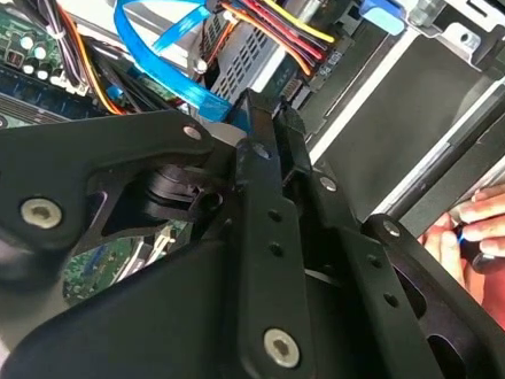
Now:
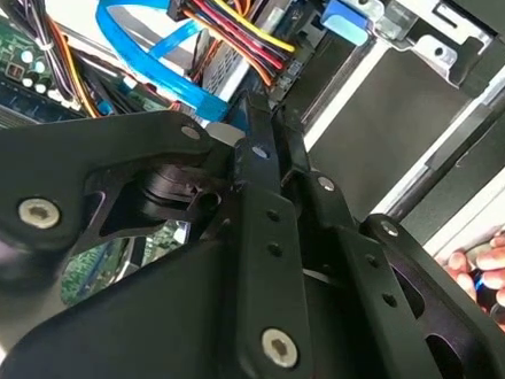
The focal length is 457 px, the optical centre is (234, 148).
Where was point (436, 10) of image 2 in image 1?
[470, 1]
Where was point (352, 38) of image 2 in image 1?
[388, 27]
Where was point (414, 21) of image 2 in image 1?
[442, 8]
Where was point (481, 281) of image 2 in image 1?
[463, 236]
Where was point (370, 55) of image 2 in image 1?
[400, 42]
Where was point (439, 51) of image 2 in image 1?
[464, 37]
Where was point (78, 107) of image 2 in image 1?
[84, 93]
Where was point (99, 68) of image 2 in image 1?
[108, 55]
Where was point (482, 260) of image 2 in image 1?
[465, 214]
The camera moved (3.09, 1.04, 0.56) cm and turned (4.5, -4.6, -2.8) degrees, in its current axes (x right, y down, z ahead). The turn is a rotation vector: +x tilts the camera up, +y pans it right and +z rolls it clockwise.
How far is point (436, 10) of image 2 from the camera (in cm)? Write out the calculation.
Match in image 1: (470, 1)
Lens distortion: small
With the camera's turn undone = (470, 1) rotated by (-4.5, 4.6, 2.8) degrees = (519, 47)
Disparity in x = 519 - 436 = 83 px
Pixels from centre = 519 - 234 = 285 px
Depth = (focal length * move right - pixels from centre * move ahead) / disparity = (457 * 3.09 - 285 * 0.56) / 83 = (1412.13 - 159.6) / 83 = 1252.53 / 83 = 15.1 cm
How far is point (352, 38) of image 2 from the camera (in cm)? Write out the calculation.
Match in image 1: (388, 27)
Lens distortion: small
With the camera's turn undone = (388, 27) rotated by (-4.5, 4.6, 2.8) degrees = (432, 70)
Disparity in x = 432 - 352 = 80 px
Pixels from centre = 432 - 234 = 198 px
Depth = (focal length * move right - pixels from centre * move ahead) / disparity = (457 * 3.09 - 198 * 0.56) / 80 = (1412.13 - 110.88) / 80 = 1301.25 / 80 = 16.3 cm
